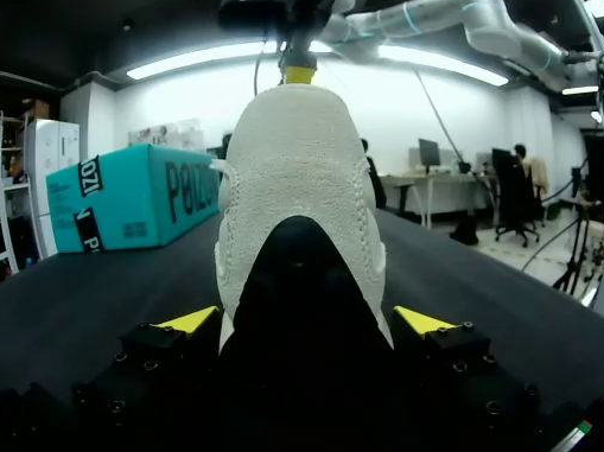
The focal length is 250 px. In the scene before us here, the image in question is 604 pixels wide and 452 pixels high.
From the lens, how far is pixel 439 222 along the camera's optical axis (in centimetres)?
346.4

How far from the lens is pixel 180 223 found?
412mm

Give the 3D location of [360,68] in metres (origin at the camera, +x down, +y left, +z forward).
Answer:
(-2.282, -0.831, 3.040)

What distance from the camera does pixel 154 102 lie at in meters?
2.890

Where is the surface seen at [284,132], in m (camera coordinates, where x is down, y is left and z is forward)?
(-0.030, 0.006, 0.077)

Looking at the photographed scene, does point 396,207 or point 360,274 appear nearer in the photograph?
point 360,274

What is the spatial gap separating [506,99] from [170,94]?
598.0 cm

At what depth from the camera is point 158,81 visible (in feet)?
9.296

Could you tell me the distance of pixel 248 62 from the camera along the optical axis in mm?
2916

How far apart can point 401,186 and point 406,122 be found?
1812mm

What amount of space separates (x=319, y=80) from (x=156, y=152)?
3.348m

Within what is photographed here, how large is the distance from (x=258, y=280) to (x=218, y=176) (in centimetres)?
67.6

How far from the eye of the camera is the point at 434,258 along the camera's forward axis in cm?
23.2

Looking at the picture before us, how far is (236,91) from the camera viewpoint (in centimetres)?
298.3

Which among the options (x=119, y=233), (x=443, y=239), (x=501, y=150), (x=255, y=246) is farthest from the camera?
(x=501, y=150)

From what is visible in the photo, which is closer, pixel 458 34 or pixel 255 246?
pixel 255 246

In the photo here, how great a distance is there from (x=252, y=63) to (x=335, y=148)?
3.692 m

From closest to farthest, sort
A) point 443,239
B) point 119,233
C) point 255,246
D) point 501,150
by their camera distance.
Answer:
point 255,246 → point 443,239 → point 119,233 → point 501,150

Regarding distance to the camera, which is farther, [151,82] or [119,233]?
[151,82]

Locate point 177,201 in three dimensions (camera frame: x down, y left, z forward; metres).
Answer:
(-0.043, 0.220, 0.403)

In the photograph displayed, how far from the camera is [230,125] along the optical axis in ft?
10.029

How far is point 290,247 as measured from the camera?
0.226 feet

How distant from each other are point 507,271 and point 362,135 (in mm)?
3372
